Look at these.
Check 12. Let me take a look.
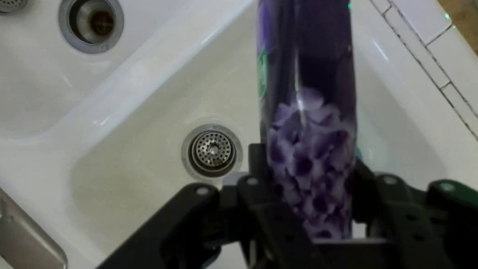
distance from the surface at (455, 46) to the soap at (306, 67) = 34.4 centimeters.
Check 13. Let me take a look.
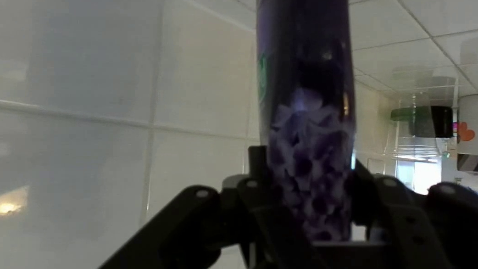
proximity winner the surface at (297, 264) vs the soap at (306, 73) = The surface at (297, 264).
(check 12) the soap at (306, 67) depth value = 12.4 centimeters.
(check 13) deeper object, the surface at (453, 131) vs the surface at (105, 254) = The surface at (453, 131).
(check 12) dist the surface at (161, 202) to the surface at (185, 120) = 15.5 centimeters.
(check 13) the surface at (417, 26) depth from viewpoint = 31.6 centimeters.
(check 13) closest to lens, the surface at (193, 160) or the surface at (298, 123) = The surface at (298, 123).
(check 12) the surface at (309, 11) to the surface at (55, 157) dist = 42.5 centimeters.
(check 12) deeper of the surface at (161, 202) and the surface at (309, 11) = The surface at (161, 202).
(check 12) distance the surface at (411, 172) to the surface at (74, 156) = 49.1 centimeters.
